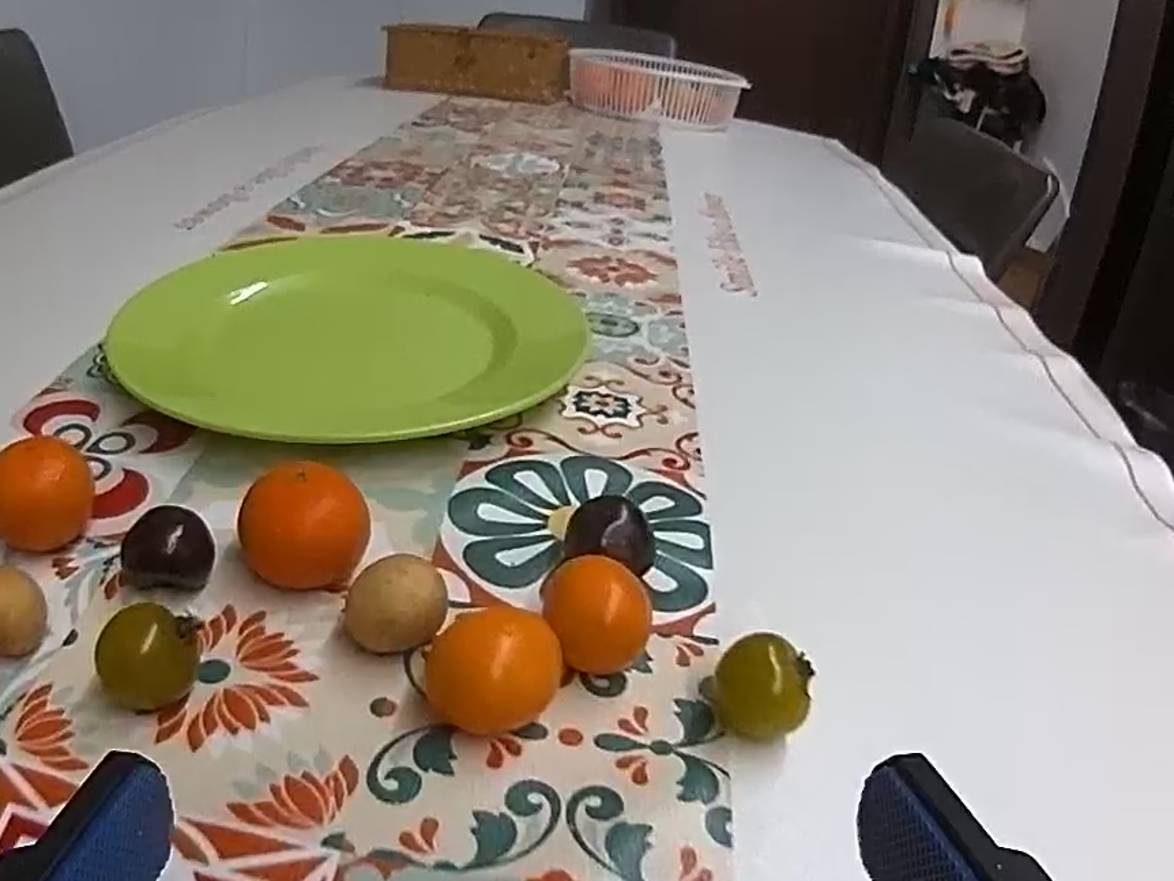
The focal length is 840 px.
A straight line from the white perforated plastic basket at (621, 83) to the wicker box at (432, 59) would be 10.6 in long.
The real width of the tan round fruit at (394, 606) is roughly 1.1 in.
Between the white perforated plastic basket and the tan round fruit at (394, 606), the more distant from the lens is the white perforated plastic basket.
